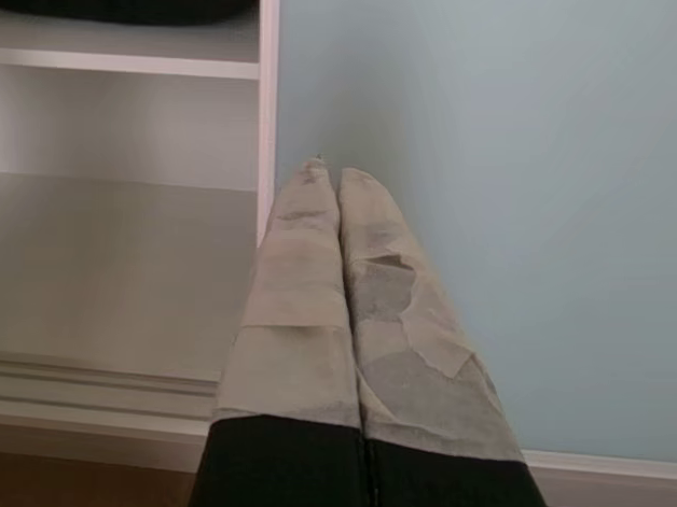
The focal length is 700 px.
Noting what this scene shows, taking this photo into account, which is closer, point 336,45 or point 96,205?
point 336,45

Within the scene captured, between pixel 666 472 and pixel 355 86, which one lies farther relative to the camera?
pixel 666 472

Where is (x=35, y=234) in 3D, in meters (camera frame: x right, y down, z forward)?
(-0.538, -0.034, 1.188)

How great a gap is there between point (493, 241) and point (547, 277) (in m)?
0.075

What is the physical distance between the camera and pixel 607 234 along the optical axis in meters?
0.714

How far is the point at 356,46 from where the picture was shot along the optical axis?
23.46 inches

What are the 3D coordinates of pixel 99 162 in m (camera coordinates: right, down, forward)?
(-0.465, -0.178, 1.311)

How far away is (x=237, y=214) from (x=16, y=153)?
1.541 feet

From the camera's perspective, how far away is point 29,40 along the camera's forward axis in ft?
2.312

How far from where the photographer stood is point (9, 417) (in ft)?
2.939

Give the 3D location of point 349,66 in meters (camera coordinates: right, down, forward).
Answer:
(0.009, -0.164, 0.607)

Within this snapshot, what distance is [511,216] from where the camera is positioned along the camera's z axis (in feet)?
2.307

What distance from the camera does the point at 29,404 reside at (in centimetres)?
90.5

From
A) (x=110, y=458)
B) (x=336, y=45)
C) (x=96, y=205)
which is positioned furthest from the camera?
(x=96, y=205)

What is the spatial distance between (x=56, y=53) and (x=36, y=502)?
58.2 cm

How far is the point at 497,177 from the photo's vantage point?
0.675 m

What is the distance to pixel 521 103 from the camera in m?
0.629

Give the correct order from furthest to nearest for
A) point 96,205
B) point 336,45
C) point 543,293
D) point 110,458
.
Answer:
point 96,205, point 110,458, point 543,293, point 336,45

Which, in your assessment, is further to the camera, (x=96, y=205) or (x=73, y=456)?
(x=96, y=205)

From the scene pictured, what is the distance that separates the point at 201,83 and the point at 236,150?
154mm

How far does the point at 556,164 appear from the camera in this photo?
0.666 m

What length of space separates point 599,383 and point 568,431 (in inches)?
3.35

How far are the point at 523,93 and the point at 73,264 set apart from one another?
80.7cm
